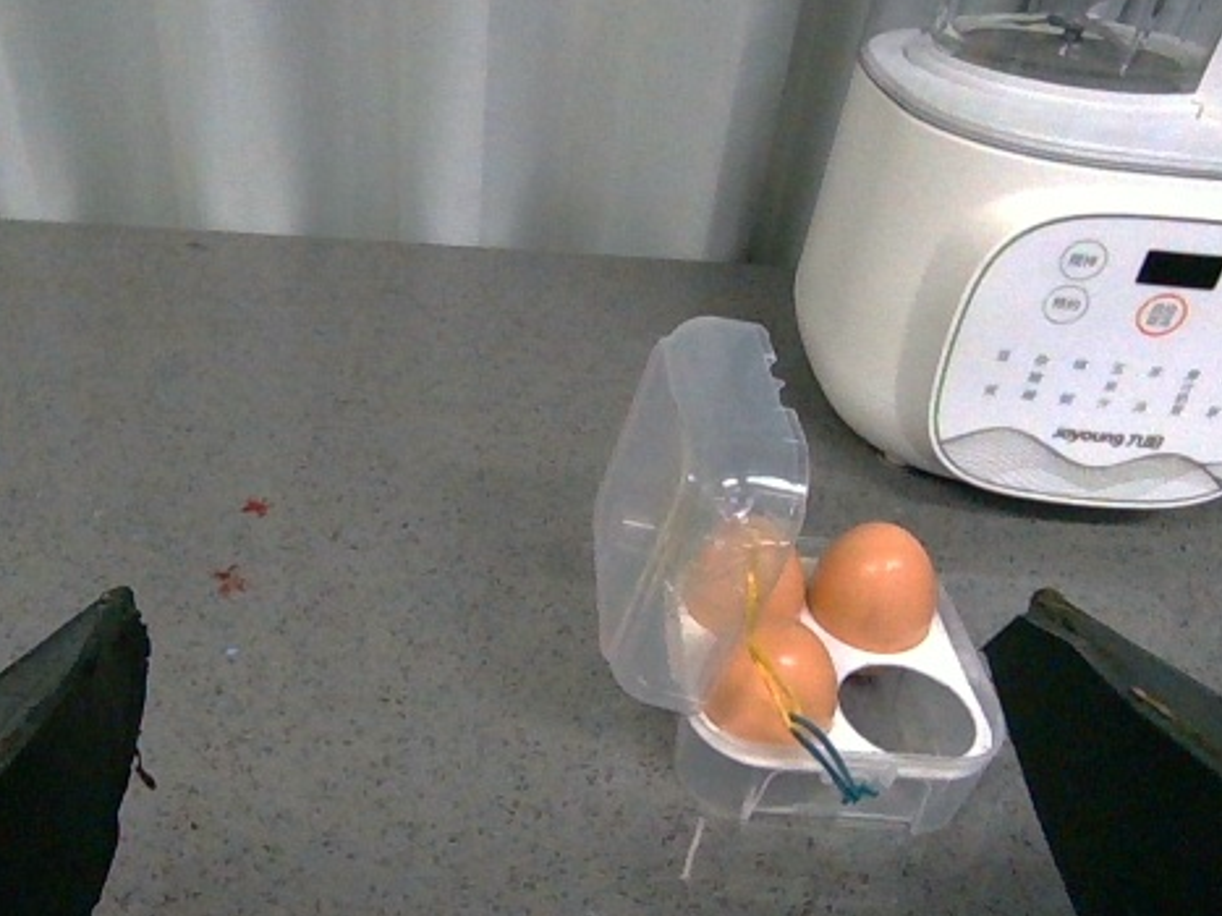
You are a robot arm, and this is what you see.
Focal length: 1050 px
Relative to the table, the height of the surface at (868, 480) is 0.00m.
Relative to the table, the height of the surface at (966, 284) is 0.11m.
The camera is 0.28m above the table.
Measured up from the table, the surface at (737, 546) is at 0.11m.
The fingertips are 0.21m off the table.
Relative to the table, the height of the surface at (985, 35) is 0.19m.
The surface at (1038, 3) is 0.20m above the table.
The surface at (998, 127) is 0.17m above the table.
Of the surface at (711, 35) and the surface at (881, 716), the surface at (711, 35) is higher.
